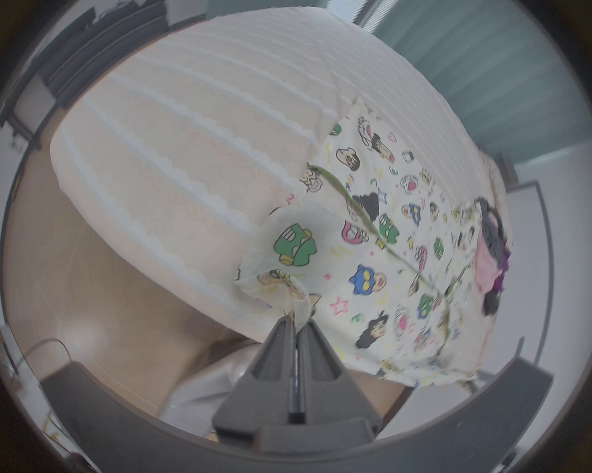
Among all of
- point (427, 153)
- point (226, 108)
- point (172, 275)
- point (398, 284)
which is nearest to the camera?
point (172, 275)

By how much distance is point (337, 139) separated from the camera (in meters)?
0.21

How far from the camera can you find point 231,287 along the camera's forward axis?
0.16 metres

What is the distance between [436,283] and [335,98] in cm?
42.1

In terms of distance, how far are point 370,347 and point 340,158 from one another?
28.7cm

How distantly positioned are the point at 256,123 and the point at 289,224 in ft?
0.49

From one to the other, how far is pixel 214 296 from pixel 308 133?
9.65 inches

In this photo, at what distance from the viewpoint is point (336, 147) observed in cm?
21.1

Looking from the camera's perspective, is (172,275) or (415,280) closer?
(172,275)

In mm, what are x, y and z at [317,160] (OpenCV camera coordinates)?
(30, -105, 208)

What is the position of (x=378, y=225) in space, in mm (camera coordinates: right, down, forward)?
(122, -16, 220)

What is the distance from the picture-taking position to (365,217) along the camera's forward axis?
0.707 ft

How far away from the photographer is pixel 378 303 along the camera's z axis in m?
0.21

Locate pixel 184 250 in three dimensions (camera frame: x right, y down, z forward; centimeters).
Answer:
(-11.8, 1.5, 15.0)

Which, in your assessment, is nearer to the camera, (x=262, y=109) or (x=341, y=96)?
(x=262, y=109)

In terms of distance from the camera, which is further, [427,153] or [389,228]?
[427,153]

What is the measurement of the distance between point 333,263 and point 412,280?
0.17m

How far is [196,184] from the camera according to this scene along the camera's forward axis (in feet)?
0.53

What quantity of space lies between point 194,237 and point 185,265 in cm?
3.1

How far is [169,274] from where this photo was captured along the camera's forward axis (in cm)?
14.3

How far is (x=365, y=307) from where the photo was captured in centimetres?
19.9

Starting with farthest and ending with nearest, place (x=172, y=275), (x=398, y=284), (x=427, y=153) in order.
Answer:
(x=427, y=153) > (x=398, y=284) > (x=172, y=275)

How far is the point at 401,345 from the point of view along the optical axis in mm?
221
